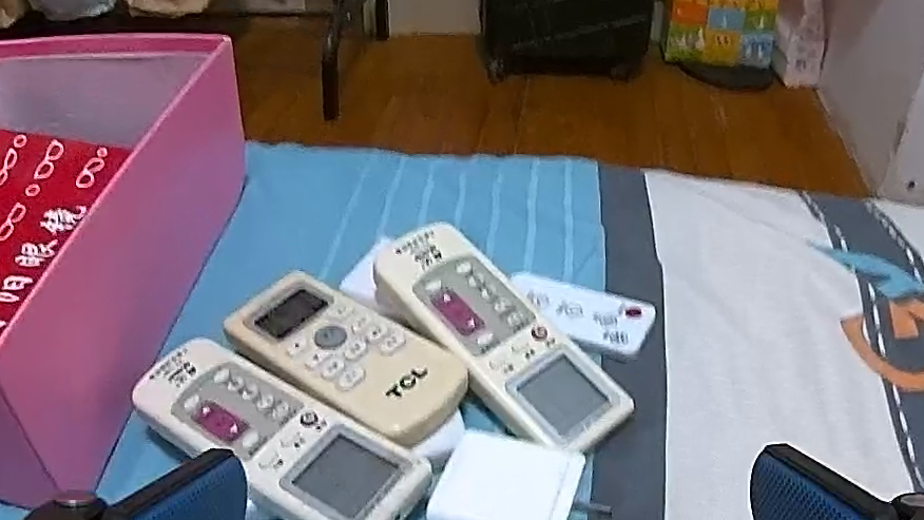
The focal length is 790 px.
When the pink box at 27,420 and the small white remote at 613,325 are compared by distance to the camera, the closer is the pink box.
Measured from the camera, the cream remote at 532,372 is 36.0 centimetres away.
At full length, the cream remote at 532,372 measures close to 14.2 centimetres.
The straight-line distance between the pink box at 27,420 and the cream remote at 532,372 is 22.3 centimetres.
